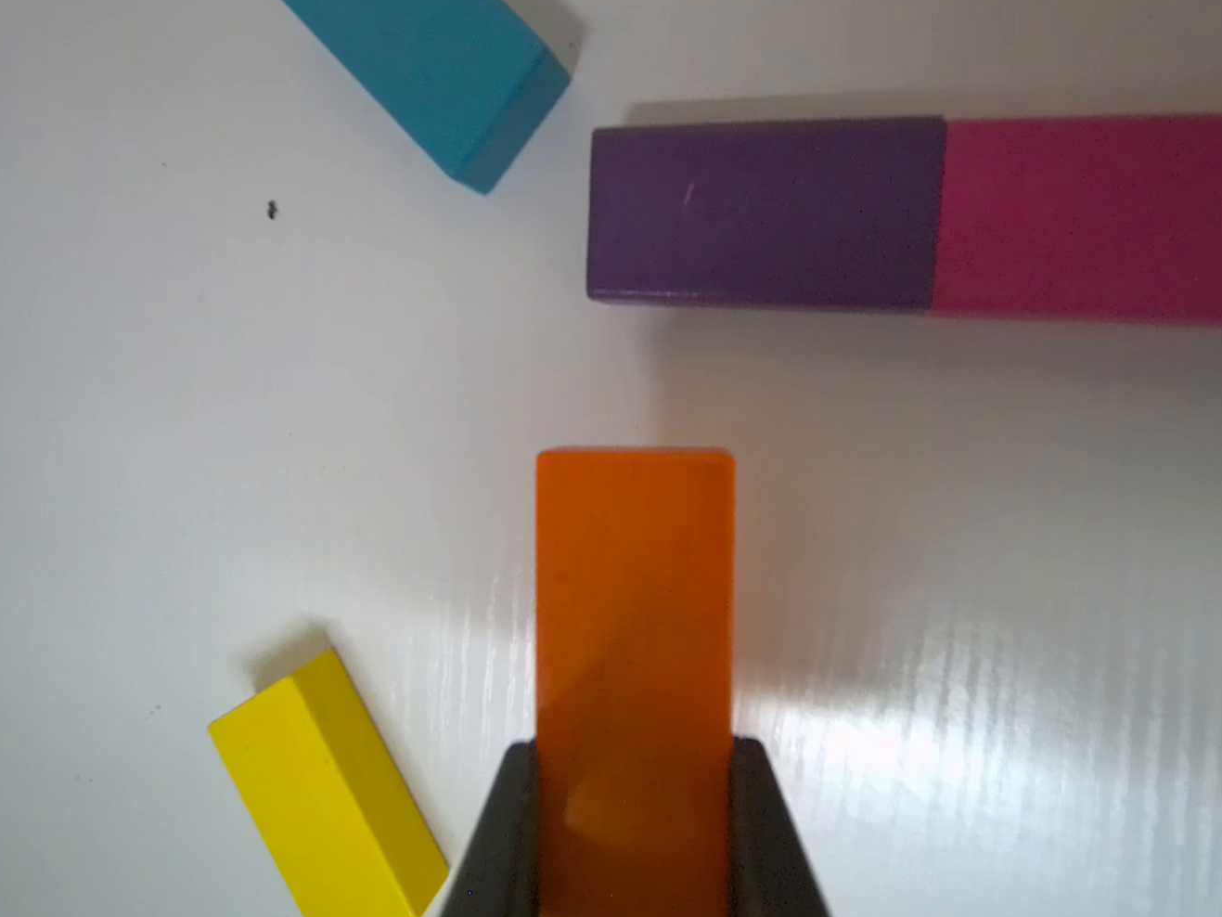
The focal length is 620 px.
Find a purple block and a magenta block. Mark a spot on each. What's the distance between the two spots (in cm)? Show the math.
Purple block: at (765, 215), depth ≈ 10.9 cm
Magenta block: at (1158, 219), depth ≈ 9.7 cm
Gap across the image ≈ 5.9 cm
Depth gap = 10.9 − 9.7 = 1.2 cm
Distance = √(gap across the image² + depth gap²) = √(5.9² + 1.2²) = 6.0 cm
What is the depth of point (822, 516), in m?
0.127
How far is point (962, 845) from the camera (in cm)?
12.5
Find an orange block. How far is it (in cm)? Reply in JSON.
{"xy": [635, 600], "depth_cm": 8.4}
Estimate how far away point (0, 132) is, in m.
0.165
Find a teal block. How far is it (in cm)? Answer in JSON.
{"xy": [418, 31], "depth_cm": 12.4}
